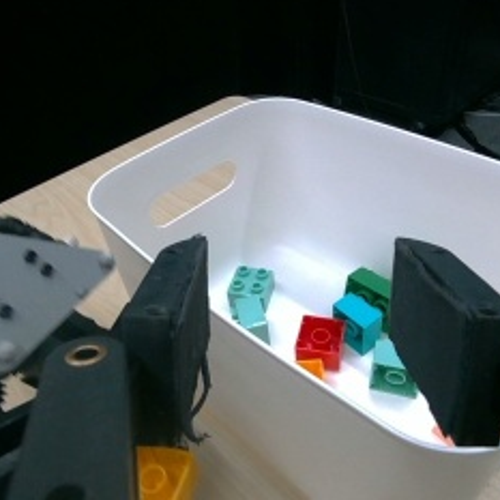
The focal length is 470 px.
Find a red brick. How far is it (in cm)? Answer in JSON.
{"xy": [320, 342], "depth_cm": 33.0}
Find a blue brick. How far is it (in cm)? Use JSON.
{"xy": [357, 320], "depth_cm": 33.2}
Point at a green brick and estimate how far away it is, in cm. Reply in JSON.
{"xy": [370, 286], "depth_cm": 35.3}
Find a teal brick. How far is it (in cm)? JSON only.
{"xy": [250, 286], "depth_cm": 38.2}
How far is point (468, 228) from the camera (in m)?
0.301
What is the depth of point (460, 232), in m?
0.307
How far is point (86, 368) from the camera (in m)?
0.063
